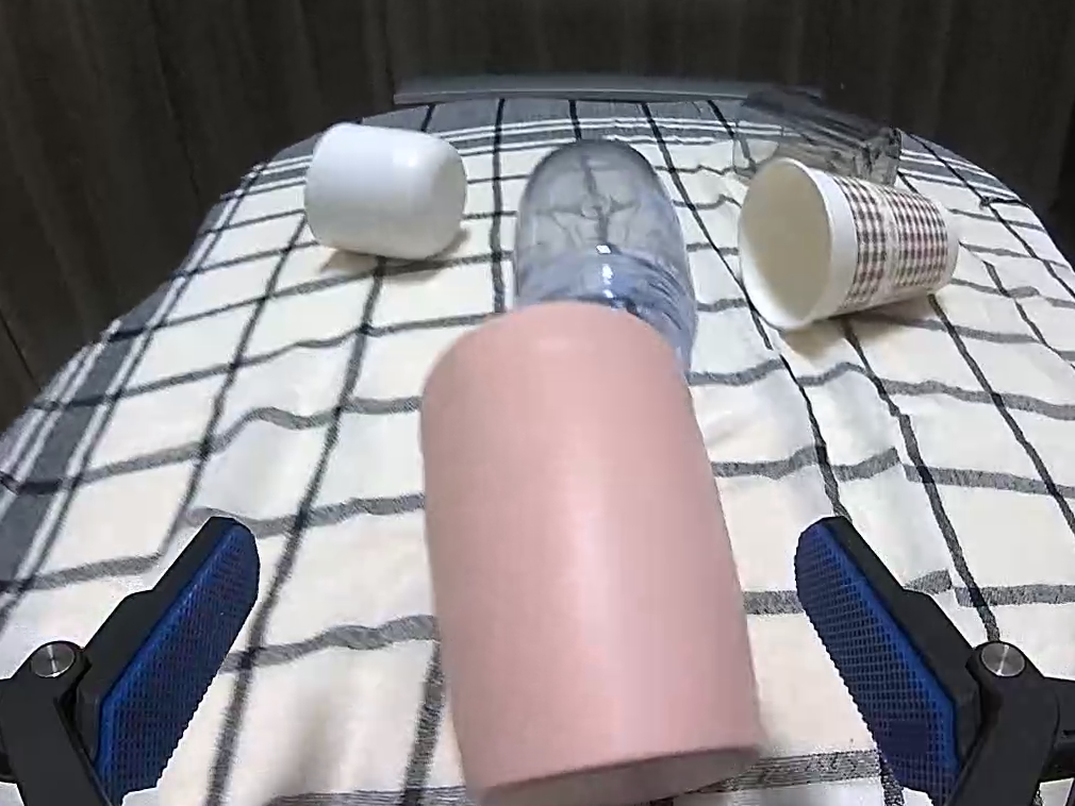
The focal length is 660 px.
Reading the picture as a north-up map, is the pink cup at pixel (596, 658) further north than the white cup at pixel (383, 192)? Answer: no
From the viewpoint of someone looking back toward the camera, is the white cup at pixel (383, 192) right of the pink cup at pixel (596, 658)? Answer: yes
Moving the white cup at pixel (383, 192) only sideways to close the gap with the pink cup at pixel (596, 658), does it go left or right? Answer: right
Judging sizes from this photo as if everything were the same distance away, would you overestimate or underestimate the size of the pink cup at pixel (596, 658) relative to the white cup at pixel (383, 192)? Answer: overestimate
